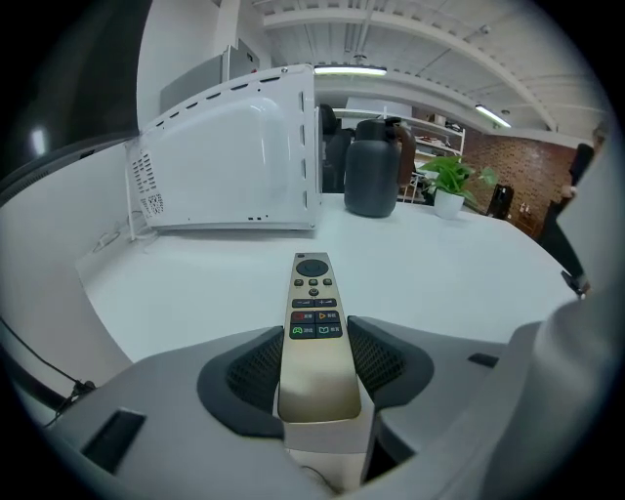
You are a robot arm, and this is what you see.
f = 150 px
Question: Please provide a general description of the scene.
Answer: A gripper is positioned over a white table in an indoor space with a light-coloured ceiling and bright strip lights. A large white appliance, a dark jug-like container and a leafy plant stand on the table. Shelving and a brick wall are visible in the background.

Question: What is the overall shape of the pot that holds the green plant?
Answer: The pot is rounded, resembling a cup with an open top.

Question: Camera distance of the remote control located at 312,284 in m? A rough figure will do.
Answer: approximately 0.13 m

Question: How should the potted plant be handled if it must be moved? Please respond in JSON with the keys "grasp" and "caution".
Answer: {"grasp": "Hold the pot by its sides and keep it upright.", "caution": "Avoid pulling on or crushing the leaves."}

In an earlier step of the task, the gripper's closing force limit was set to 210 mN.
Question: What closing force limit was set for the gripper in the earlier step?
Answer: 210 mN

